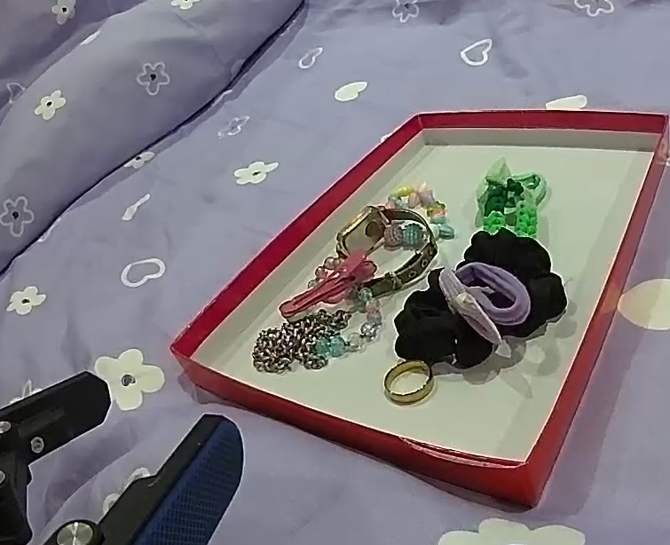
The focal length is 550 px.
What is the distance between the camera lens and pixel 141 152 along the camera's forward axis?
670mm

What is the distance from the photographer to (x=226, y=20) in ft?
2.31

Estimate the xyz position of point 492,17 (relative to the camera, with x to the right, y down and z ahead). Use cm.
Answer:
(15.8, -27.7, 52.5)

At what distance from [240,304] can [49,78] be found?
52.6cm

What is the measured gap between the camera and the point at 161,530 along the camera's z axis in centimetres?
8.3

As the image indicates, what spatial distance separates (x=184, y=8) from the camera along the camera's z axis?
0.68 meters

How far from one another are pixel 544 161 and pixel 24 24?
0.75 metres

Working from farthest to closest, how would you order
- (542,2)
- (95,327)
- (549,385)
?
(542,2) → (95,327) → (549,385)

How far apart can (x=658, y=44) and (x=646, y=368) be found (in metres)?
0.36

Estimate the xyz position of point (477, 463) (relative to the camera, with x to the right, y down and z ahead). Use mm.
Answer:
(45, 64, 168)

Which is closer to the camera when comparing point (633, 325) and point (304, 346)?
point (633, 325)

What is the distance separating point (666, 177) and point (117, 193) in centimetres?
54.9

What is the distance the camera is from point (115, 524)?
3.17 inches

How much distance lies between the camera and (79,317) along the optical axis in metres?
0.40

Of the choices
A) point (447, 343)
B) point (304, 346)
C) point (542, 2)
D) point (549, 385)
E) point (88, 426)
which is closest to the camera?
point (88, 426)

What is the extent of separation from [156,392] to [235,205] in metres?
0.21

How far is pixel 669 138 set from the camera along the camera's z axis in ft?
1.01

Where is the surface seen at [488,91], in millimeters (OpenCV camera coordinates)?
(139, -171, 478)

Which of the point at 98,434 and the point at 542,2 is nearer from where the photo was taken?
the point at 98,434

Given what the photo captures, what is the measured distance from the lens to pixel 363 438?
0.20 meters

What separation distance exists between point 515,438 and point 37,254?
0.53 m

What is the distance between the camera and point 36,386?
14.12 inches

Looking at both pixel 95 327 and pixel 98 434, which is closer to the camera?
pixel 98 434
